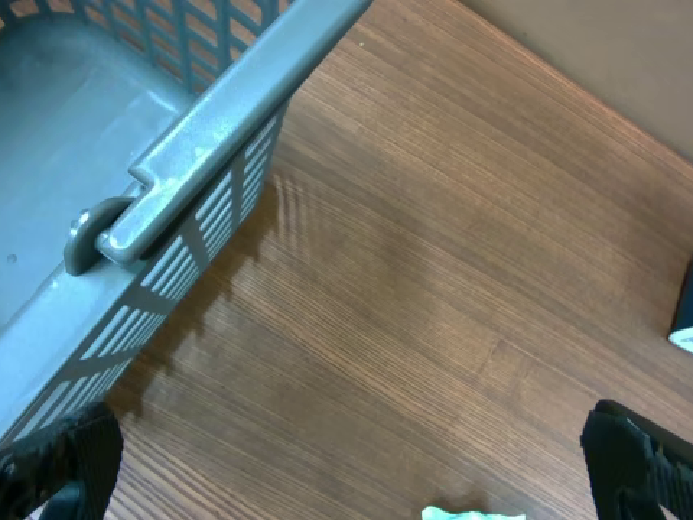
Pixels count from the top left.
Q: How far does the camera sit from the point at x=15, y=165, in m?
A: 0.351 m
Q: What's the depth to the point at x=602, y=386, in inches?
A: 16.7 in
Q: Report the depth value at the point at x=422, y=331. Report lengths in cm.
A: 40.6 cm
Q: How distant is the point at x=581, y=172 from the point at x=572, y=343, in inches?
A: 6.8 in
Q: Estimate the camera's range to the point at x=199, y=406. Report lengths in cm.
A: 36.4 cm
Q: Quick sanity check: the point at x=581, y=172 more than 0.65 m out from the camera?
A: no
